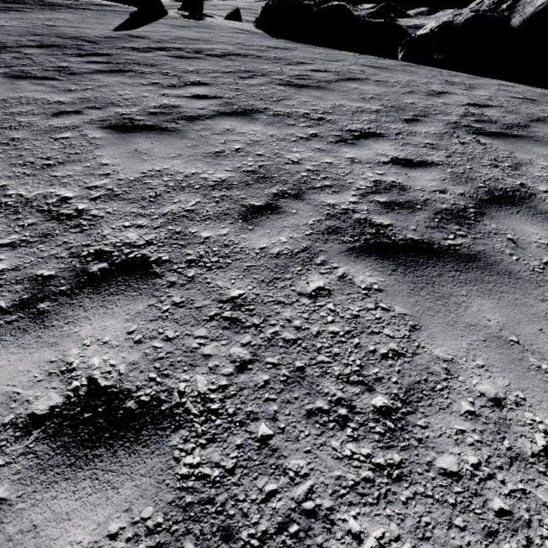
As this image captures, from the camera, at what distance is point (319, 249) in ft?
7.58

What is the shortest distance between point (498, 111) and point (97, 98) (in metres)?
7.87

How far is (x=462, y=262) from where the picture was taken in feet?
7.45

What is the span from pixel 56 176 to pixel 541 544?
4443 mm

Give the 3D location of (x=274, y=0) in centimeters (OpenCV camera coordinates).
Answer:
(1, -1715, 1733)

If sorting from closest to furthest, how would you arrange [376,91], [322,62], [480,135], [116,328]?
[116,328] < [480,135] < [376,91] < [322,62]

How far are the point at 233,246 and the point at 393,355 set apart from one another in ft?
4.68

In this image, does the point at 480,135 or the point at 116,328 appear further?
the point at 480,135

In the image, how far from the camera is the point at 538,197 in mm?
3149

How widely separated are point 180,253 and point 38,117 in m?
4.14

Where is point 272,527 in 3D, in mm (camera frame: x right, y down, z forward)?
(-6, 1005, 1092)

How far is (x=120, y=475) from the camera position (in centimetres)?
119

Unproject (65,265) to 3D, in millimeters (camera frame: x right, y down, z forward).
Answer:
(-1559, -65, 2061)

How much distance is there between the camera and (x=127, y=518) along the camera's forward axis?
1094mm

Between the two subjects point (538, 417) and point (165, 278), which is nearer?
point (538, 417)

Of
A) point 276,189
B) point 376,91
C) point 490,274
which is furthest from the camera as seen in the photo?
point 376,91

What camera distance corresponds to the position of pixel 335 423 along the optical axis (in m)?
1.37

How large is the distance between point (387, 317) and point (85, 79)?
25.2 ft

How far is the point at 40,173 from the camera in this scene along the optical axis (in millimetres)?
3012

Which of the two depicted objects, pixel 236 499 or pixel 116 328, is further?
pixel 116 328

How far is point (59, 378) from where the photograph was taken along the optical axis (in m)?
1.47

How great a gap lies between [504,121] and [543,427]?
20.1 ft

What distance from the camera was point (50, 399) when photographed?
1.39 metres
